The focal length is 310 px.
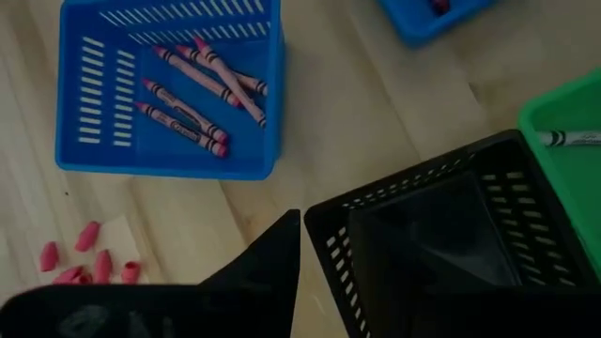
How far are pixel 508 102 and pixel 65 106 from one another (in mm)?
286

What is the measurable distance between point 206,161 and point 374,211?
128 mm

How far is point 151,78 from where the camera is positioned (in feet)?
0.802

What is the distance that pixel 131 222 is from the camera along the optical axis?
0.253 m

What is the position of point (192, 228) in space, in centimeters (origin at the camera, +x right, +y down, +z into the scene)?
(-8.6, 4.5, 23.9)

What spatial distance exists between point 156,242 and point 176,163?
6.8 centimetres

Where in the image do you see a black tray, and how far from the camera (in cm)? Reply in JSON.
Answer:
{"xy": [441, 236], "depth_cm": 19.5}

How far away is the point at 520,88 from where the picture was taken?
0.185 m

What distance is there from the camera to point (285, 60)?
0.725 ft

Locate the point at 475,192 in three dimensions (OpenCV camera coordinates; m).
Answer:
(0.109, 0.013, 0.191)

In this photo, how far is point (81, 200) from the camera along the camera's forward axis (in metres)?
0.266

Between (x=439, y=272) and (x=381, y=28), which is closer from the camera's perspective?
(x=439, y=272)

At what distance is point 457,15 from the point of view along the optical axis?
0.475ft

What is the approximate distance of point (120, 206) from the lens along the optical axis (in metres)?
0.256

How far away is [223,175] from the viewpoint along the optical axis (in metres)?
0.170

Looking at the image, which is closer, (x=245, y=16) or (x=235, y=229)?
(x=245, y=16)

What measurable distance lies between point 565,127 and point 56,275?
1.335ft

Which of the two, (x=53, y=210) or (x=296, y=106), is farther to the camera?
(x=53, y=210)
